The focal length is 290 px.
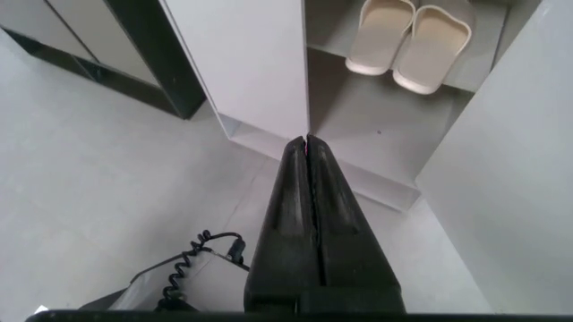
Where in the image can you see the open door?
(510, 161)

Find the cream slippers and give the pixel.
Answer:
[429,51]

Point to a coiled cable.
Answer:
[186,259]

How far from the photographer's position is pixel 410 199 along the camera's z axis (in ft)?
2.365
